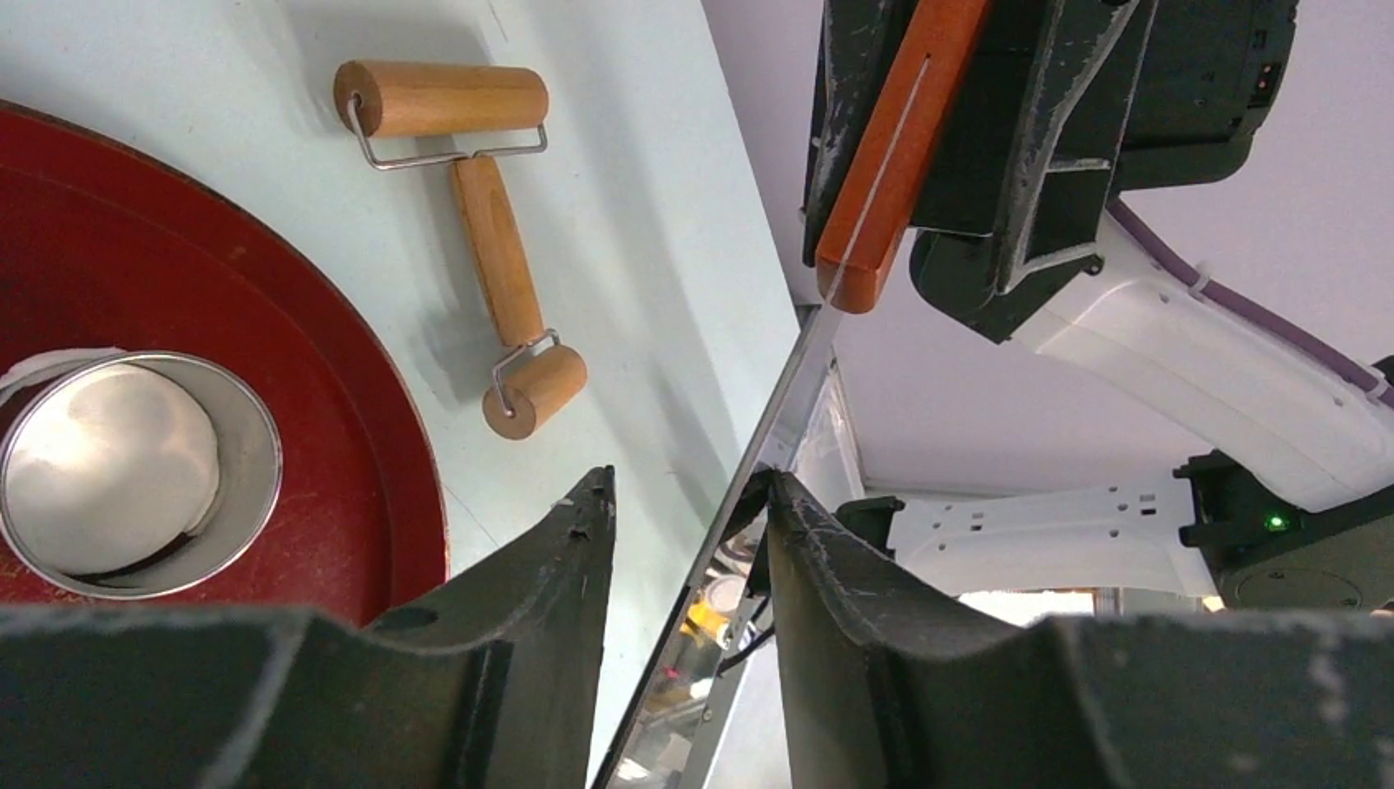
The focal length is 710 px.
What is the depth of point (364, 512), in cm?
29.8
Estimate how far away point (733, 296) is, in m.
0.615
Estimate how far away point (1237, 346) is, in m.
0.312
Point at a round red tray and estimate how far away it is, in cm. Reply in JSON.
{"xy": [142, 267], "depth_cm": 22.7}
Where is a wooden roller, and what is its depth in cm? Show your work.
Pixel: (428, 99)
Endpoints: (441, 64), (441, 133)
Size in pixels = 133 - 64 = 69 px
Physical size ≈ 2.9 cm
Depth = focal length × physical size / size in pixels = 710 × 2.9 / 69 = 29.8 cm
